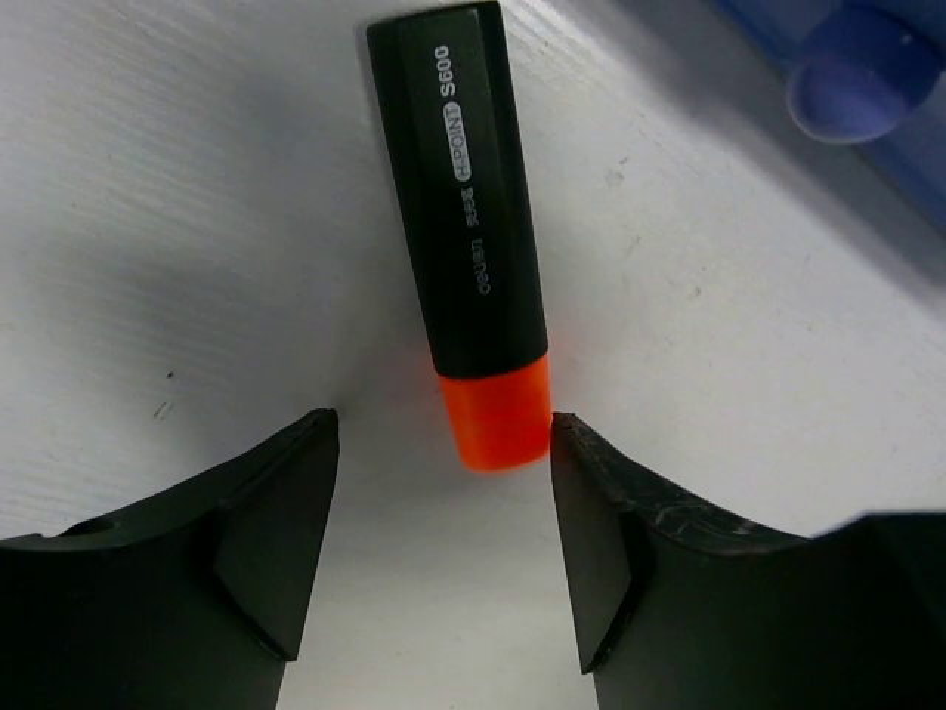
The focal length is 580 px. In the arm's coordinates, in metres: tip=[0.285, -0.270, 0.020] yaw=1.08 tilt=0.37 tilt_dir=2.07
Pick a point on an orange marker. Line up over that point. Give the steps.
Orange marker: pixel (438, 59)
Going straight down, the gripper lands at: (435, 405)
Offset right in the image ~ 0.001 m
Offset up in the image ~ 0.085 m
Image right, in the arm's axes = (cos(yaw), sin(yaw)) = (cos(1.08), sin(1.08)) = (0.471, 0.882)
Image up, in the arm's axes = (-sin(yaw), cos(yaw)) = (-0.882, 0.471)
Move = offset right * image right + offset up * image up = 0.001 * (0.471, 0.882) + 0.085 * (-0.882, 0.471) = (-0.074, 0.041) m
New position = tip + move = (0.285, -0.270) + (-0.074, 0.041) = (0.211, -0.229) m
Length of the move = sqrt((-0.074)**2 + 0.041**2) = 0.085 m
Lined up before the move (within 0.02 m)? 0.085 >= 0.02, so no
